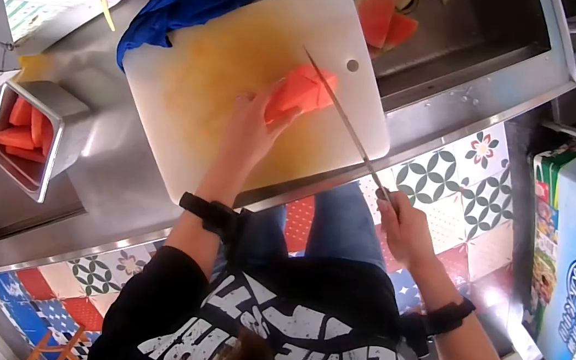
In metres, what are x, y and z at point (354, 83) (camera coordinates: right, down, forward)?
(0.105, -0.147, 0.502)

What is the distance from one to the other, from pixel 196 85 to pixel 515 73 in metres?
0.568

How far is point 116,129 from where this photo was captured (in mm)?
612

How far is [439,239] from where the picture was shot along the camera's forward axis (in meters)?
1.602

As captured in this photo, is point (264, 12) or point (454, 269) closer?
point (264, 12)

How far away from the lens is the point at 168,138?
524 mm

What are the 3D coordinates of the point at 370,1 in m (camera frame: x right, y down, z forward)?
(0.194, -0.395, 0.668)

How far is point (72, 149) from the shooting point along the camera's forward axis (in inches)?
19.62

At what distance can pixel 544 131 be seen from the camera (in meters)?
1.480

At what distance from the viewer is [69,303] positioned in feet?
6.172

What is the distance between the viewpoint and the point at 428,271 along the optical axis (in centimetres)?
41.5

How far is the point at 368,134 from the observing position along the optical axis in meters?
0.530

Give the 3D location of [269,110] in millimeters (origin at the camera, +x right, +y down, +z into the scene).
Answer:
(-25, -92, 443)

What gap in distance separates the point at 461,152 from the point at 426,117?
3.486ft

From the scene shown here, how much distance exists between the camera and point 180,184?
55.5cm

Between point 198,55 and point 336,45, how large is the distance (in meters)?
0.212

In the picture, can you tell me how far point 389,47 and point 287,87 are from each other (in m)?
0.397

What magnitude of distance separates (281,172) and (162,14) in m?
0.304

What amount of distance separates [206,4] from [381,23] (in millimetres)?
433
